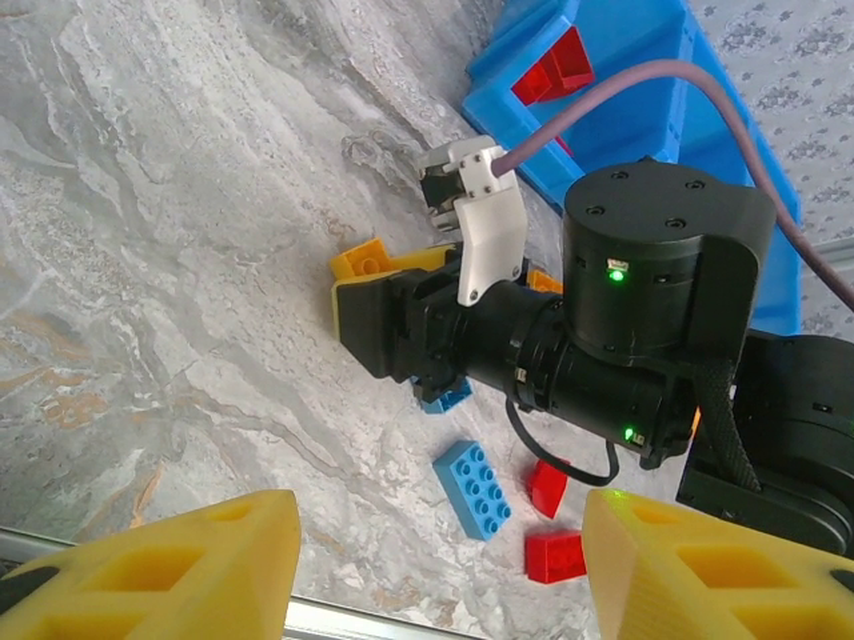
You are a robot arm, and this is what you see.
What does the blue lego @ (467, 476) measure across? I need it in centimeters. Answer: 3.6 centimeters
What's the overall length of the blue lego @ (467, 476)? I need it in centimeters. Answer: 6.9 centimeters
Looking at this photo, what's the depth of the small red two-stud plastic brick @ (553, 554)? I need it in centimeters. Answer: 40.5 centimeters
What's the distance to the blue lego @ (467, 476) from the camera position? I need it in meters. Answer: 0.358 meters
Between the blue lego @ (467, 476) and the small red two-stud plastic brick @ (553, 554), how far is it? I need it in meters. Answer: 0.113 meters
